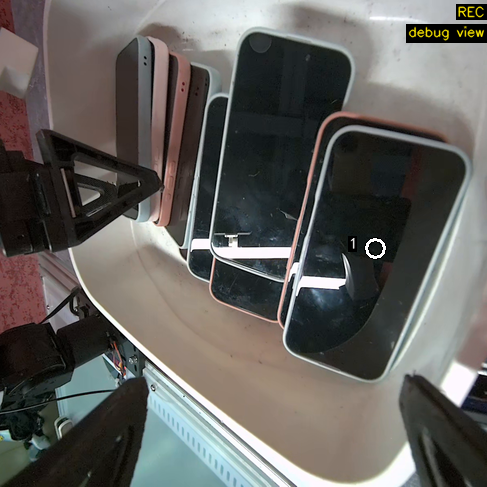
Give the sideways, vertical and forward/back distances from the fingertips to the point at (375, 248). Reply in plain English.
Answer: Travel 6.3 cm right, 0.9 cm up and 8.4 cm forward.
